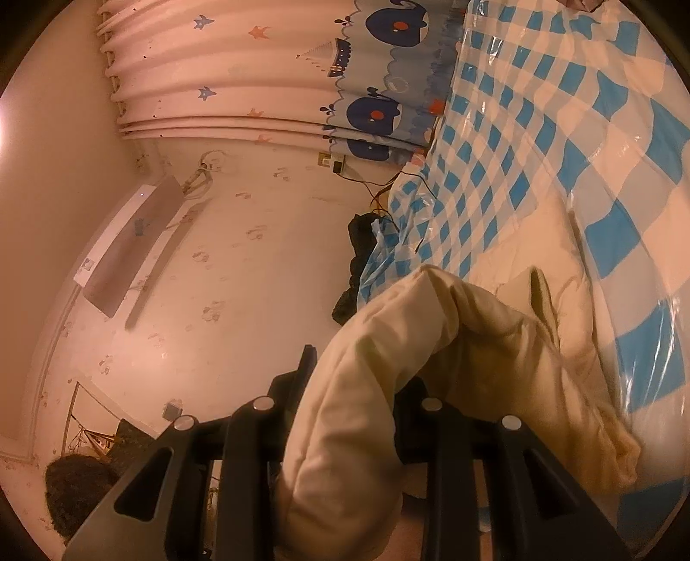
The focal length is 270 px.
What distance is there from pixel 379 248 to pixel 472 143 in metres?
0.525

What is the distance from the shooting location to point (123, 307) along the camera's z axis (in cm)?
110.8

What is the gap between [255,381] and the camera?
106.4cm

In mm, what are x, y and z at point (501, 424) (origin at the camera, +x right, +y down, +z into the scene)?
(48, 42, 65)

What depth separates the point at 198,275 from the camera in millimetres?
1273

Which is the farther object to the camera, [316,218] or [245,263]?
[316,218]

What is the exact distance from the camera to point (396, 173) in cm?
129.7

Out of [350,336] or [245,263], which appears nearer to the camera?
[350,336]

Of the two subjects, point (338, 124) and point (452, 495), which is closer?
point (452, 495)

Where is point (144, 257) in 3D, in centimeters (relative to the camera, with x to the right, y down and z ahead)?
(-116.1, -18.1, 118.9)

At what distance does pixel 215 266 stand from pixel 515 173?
4.554ft

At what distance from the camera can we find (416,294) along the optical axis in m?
0.095

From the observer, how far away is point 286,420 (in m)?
0.076

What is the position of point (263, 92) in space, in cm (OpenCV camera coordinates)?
(-38.8, -91.9, 94.4)

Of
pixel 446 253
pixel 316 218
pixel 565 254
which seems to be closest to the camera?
pixel 565 254

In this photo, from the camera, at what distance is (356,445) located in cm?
6.2

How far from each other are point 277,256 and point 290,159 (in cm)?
59.2

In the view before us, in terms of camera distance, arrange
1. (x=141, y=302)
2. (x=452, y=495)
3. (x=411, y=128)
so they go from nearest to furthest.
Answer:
(x=452, y=495) < (x=411, y=128) < (x=141, y=302)

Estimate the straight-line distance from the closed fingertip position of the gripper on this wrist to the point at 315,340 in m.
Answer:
1.087

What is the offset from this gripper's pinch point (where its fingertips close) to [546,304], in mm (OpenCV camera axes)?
(163, -24, 43)

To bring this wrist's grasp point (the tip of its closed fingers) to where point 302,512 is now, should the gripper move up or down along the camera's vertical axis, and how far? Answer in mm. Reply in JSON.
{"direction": "down", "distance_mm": 23}

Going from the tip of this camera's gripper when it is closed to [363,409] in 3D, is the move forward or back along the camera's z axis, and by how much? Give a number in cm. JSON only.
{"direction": "back", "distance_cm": 6.1}

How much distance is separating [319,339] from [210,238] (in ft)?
2.896

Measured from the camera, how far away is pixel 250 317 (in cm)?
120.5

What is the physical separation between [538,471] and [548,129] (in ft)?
1.371

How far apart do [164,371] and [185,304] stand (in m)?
0.363

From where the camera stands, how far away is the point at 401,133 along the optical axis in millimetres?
991
